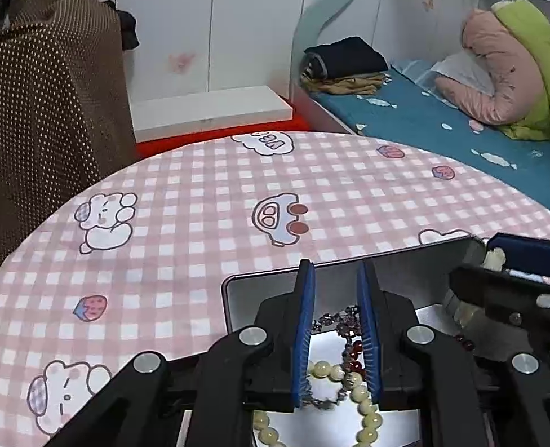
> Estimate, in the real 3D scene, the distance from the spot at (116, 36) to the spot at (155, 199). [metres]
0.795 m
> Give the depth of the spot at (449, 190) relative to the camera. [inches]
12.9 in
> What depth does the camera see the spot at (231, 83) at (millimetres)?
1416 mm
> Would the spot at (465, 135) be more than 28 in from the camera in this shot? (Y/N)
Y
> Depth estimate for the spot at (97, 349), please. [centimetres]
19.2 cm
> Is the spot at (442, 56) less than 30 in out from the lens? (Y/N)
N
